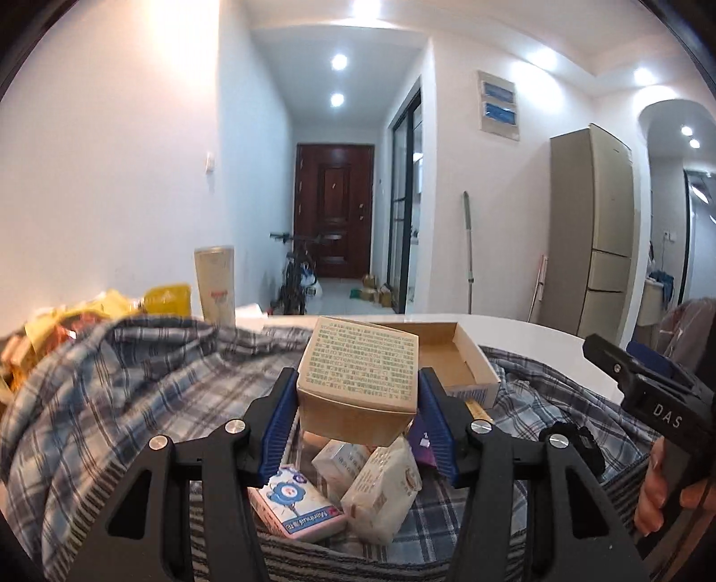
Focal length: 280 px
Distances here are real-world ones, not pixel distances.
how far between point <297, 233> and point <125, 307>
389.2 centimeters
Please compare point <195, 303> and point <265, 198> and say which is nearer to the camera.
point <195, 303>
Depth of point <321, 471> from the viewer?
17.7 centimeters
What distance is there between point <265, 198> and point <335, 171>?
191.3 centimeters
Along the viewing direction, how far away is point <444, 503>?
17.6 centimeters
